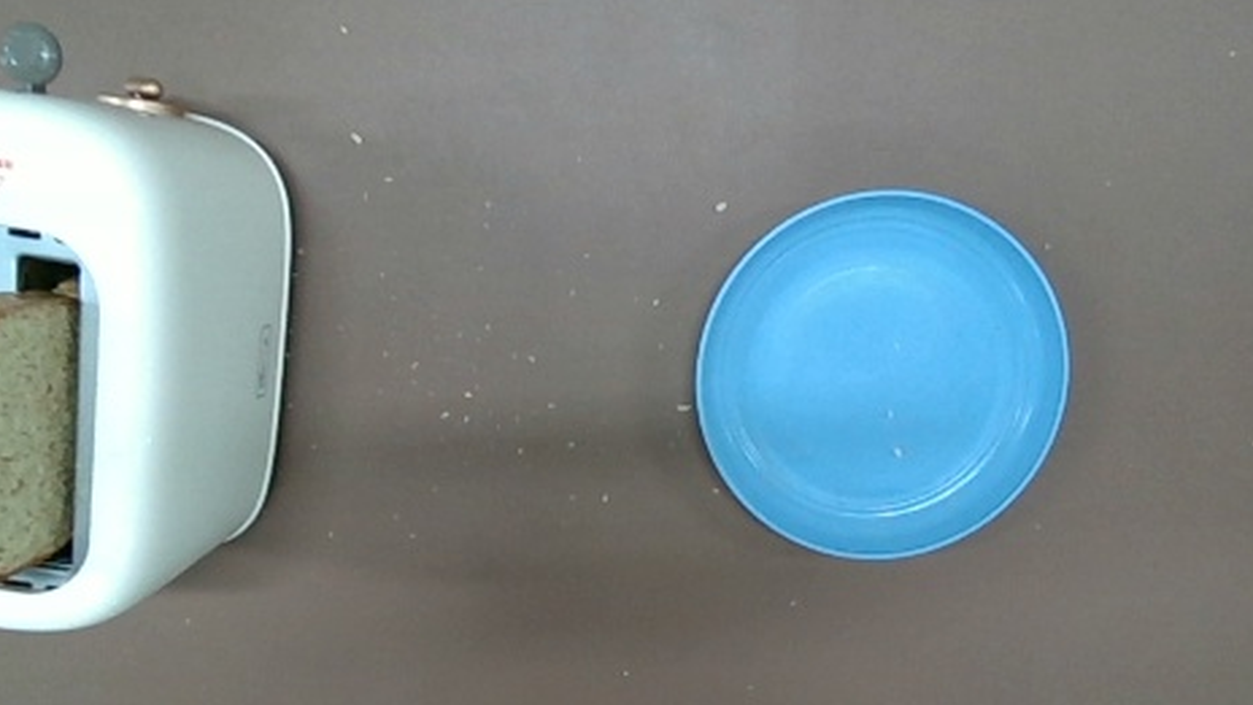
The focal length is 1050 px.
Input: Where along the depth axis is the toaster, counting from the camera?
1. 40.5 centimetres 2. 21.2 centimetres 3. 11.1 centimetres 4. 77.3 centimetres
Output: 1
Input: The blue plate width?
1. 14.1 centimetres 2. 19.9 centimetres
Output: 2
Input: Could you work out the distance between the blue plate seen at 884,344 and the toaster seen at 133,195?
1. 37.2 centimetres 2. 55.5 centimetres
Output: 1
